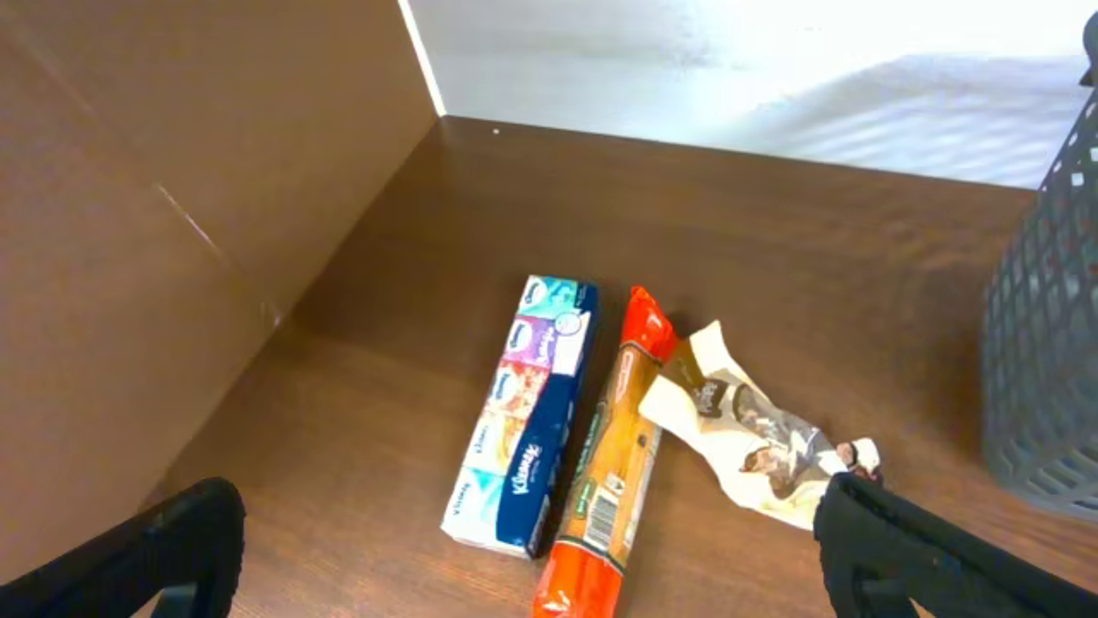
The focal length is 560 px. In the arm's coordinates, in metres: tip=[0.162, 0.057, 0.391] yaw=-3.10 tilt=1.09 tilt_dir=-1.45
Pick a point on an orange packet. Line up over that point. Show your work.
Orange packet: at (585, 569)
Where the gripper would land: below the picture
Offset right in the picture ≈ -0.024 m
Offset up in the picture ≈ 0.058 m
Picture right, in the arm's axes = (cos(yaw), sin(yaw)) = (cos(-3.10), sin(-3.10)) = (-0.999, -0.042)
Picture up, in the arm's axes = (-sin(yaw), cos(yaw)) = (0.042, -0.999)
Move = offset right × picture right + offset up × picture up = -0.024 × (-0.999, -0.042) + 0.058 × (0.042, -0.999) = (0.026, -0.057) m
Goal = tip + move = (0.162, 0.057) + (0.026, -0.057) = (0.188, 0.000) m
Length of the move = √(0.026² + (-0.057)²) = 0.063 m
Lined up already (within 0.02 m)? 0.063 ≥ 0.02, so no
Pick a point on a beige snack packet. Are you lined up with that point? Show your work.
Beige snack packet: at (772, 455)
Where the gripper would land: below the picture
Offset right in the picture ≈ 0.131 m
Offset up in the picture ≈ 0.146 m
Picture right, in the arm's axes = (cos(yaw), sin(yaw)) = (cos(-3.10), sin(-3.10)) = (-0.999, -0.042)
Picture up, in the arm's axes = (-sin(yaw), cos(yaw)) = (0.042, -0.999)
Move = offset right × picture right + offset up × picture up = 0.131 × (-0.999, -0.042) + 0.146 × (0.042, -0.999) = (-0.125, -0.151) m
Goal = tip + move = (0.162, 0.057) + (-0.125, -0.151) = (0.037, -0.094) m
Length of the move = √((-0.125)² + (-0.151)²) = 0.196 m
Lined up (within 0.02 m)? 0.196 ≥ 0.02, so no
